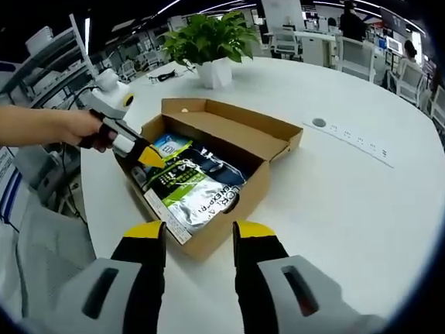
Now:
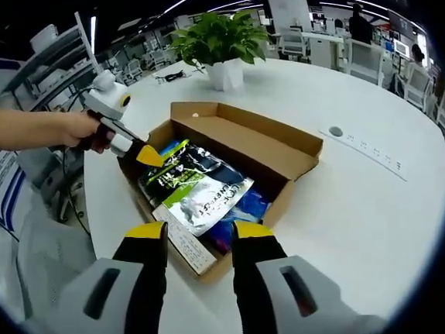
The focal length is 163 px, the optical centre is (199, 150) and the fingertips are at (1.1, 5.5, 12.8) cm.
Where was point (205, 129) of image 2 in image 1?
[193, 122]
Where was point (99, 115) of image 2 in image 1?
[101, 115]
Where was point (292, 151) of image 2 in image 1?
[273, 139]
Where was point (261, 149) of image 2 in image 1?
[243, 138]
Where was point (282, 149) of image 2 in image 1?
[262, 138]
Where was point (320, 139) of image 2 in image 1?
[300, 127]
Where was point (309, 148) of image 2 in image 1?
[288, 136]
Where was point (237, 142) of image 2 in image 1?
[221, 132]
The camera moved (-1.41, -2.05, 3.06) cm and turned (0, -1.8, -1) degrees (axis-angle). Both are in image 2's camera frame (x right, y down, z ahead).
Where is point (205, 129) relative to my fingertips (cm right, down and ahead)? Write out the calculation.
Match in image 1: (193, 122)
Lens distortion: small
Corrected for the turn = (193, 122) rotated by (0, 1.8, 1) degrees = (199, 122)
Shift in y = 122 - 129 = -7 px, too small to triangulate
Estimated depth ≈ 31.8 cm
Right of the camera = (x - centre x) × depth / focal length = (205 - 199) × 31.8 / 163 = 1.2 cm
Down from the camera = (y - centre y) × depth / focal length = (129 - 150) × 31.8 / 163 = -4.1 cm
Offset = (right, down, depth) - fingertips = (1.2, -4.1, 31.8) - (1.1, 5.5, 12.8) = (0.1, -9.6, 19.0) cm
If I closed now, would that point be between the fingertips? no
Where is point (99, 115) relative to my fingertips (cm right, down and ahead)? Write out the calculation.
Match in image 1: (101, 115)
Lens distortion: too large to triangulate
Estimated depth ≈ 23.9 cm
Right of the camera ≈ -17.2 cm
Down from the camera ≈ -6.0 cm
Offset = (right, down, depth) - fingertips = (-17.2, -6.0, 23.9) - (1.1, 5.5, 12.8) = (-18.3, -11.5, 11.1) cm
If I closed now, would that point be between the fingertips? no
